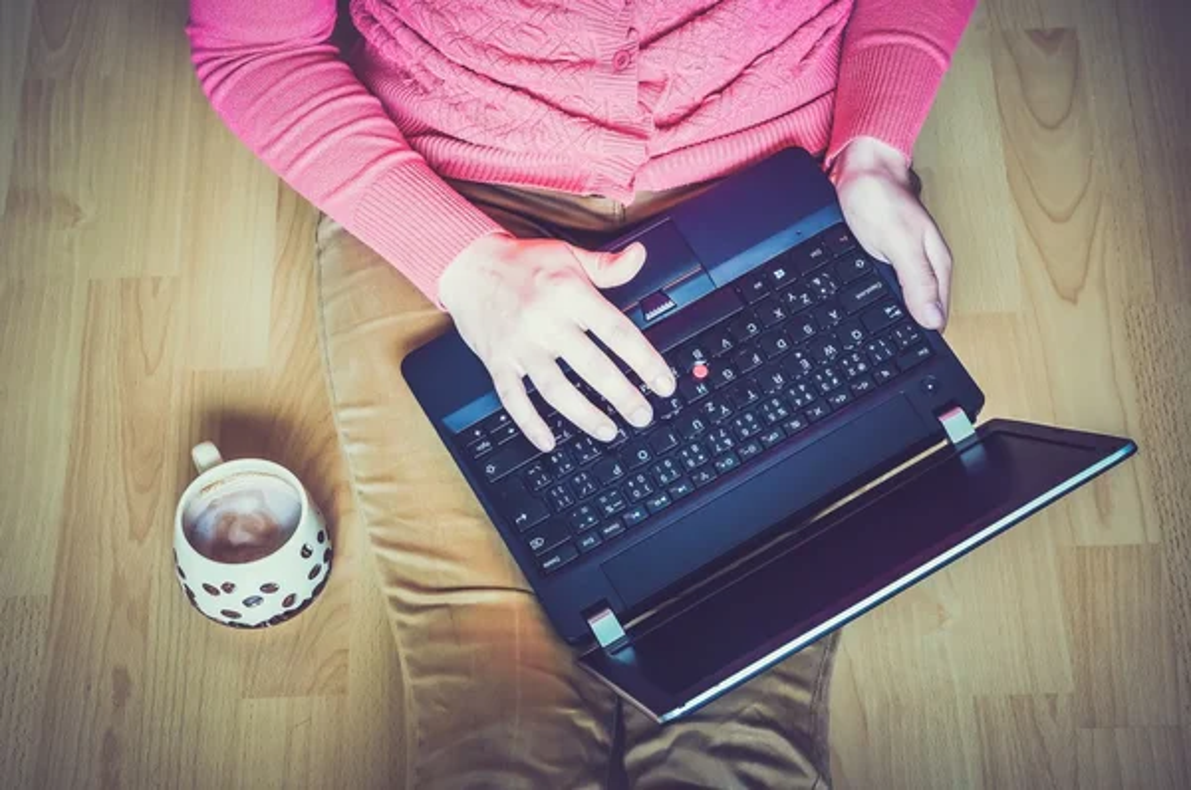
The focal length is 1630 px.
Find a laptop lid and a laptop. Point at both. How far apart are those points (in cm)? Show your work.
Laptop lid: at (850, 564), depth: about 83.6 cm
Laptop: at (749, 453), depth: about 88.1 cm
Offset in the image plane: about 7.3 cm
Depth offset = 88.1 - 83.6 = 4.5 cm
Total distance = sqrt(offset in the image plane^2 + depth offset^2) = sqrt(7.3^2 + 4.5^2) = 8.6 cm
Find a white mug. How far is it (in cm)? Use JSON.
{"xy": [249, 562], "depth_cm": 97.6}
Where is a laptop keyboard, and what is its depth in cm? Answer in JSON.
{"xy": [715, 403], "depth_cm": 88.2}
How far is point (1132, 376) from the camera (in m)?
1.139
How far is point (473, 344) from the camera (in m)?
0.901
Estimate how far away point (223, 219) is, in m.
1.202
